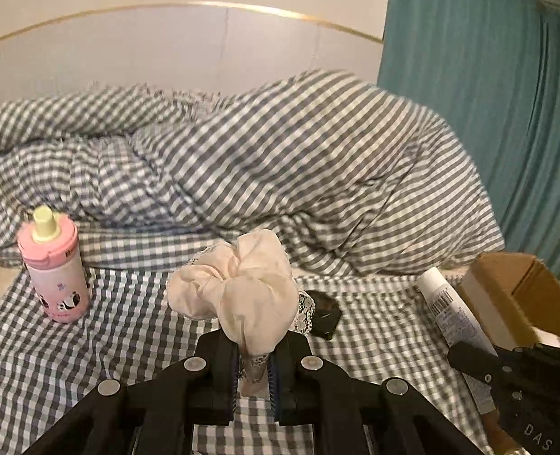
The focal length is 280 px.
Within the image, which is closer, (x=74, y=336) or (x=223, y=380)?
(x=223, y=380)

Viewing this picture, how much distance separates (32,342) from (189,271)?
33.6cm

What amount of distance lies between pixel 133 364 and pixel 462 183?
2.108 ft

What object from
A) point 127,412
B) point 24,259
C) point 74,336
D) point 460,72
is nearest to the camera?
point 127,412

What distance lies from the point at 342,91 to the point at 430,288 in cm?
32.9

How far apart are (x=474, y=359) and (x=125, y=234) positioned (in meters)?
0.437

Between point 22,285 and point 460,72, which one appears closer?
point 22,285

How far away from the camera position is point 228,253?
0.374ft

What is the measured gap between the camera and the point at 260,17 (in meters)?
0.928

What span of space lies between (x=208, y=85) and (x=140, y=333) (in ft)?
3.445

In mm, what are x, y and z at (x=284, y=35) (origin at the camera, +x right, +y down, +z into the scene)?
(43, -813, 987)

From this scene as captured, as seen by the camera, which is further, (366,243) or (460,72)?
(460,72)

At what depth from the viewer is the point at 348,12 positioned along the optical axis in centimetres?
95.7

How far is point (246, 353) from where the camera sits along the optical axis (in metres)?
0.086

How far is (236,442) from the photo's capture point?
217 mm

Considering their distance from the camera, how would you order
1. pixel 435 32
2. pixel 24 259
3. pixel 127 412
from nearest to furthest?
pixel 127 412
pixel 24 259
pixel 435 32

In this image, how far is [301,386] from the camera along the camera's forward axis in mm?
70

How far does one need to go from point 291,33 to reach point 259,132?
3.126ft

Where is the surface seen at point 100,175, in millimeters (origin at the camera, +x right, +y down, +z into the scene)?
(-248, -76, 329)

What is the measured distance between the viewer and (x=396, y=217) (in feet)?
1.447

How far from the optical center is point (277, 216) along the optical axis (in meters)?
0.445

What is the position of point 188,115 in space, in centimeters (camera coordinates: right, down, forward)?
(-18.0, -22.8, 51.2)

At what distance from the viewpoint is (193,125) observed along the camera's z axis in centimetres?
34.3
